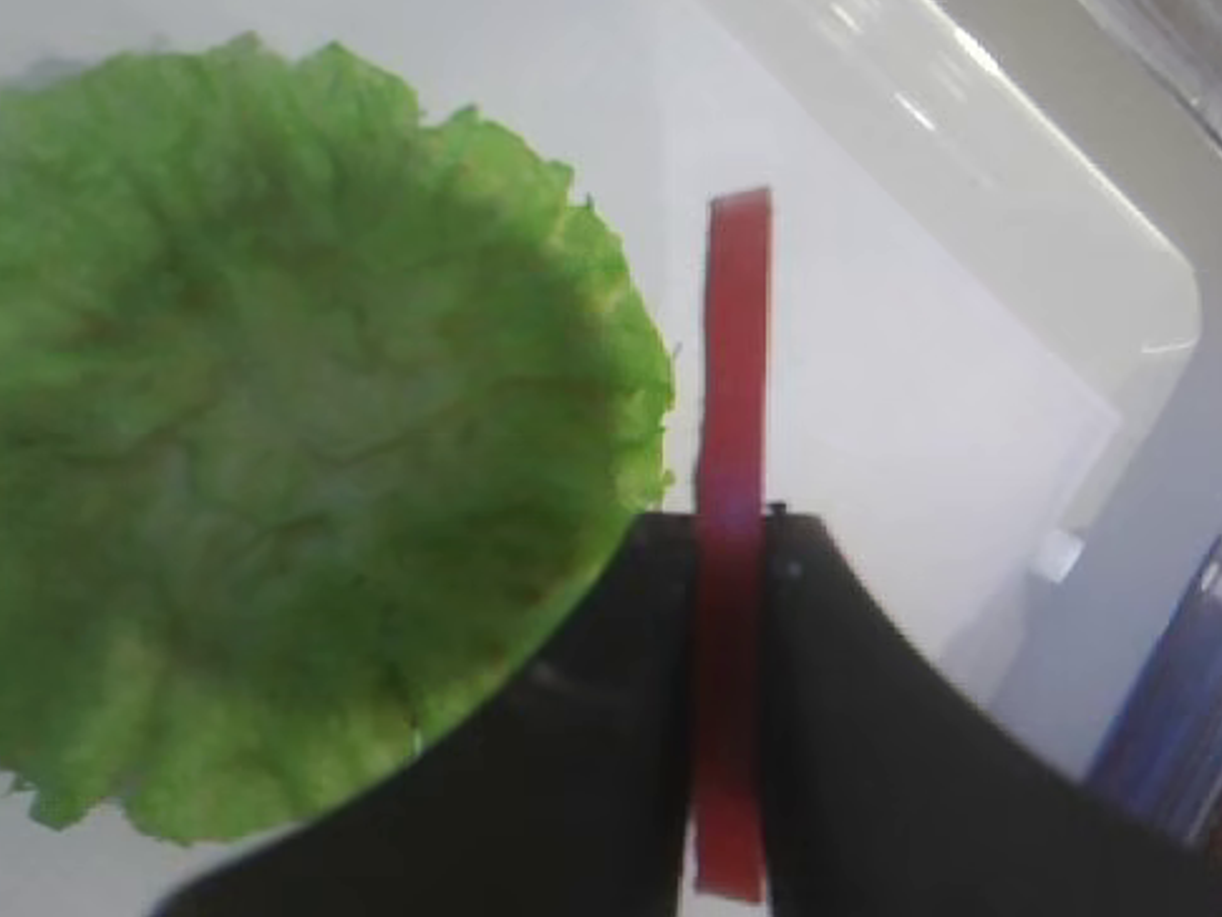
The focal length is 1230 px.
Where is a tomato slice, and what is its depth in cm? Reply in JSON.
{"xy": [734, 421], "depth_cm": 11.5}
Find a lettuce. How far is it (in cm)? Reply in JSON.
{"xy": [273, 442], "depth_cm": 18.6}
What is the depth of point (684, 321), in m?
0.235
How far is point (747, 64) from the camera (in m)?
0.239
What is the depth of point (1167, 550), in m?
0.269
